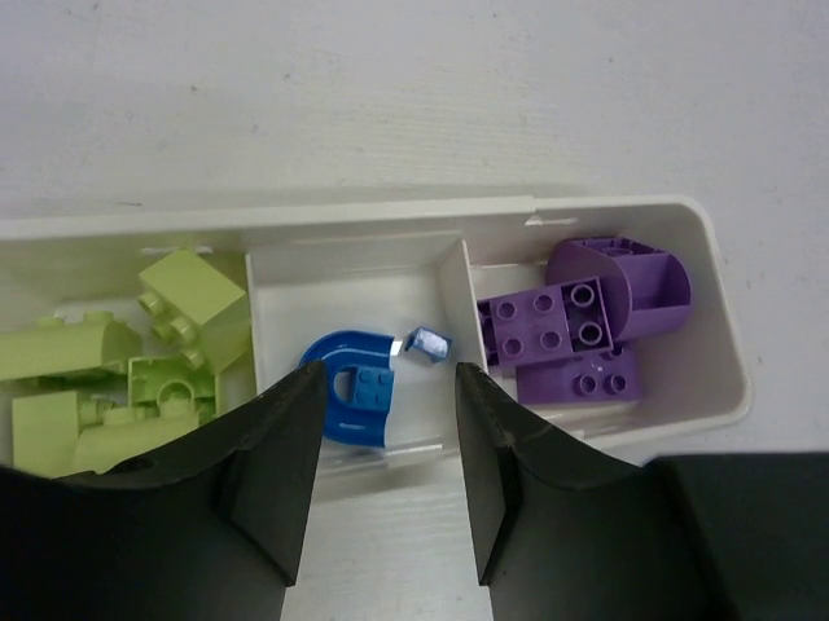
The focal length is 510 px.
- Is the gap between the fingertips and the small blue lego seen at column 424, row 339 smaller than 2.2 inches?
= nope
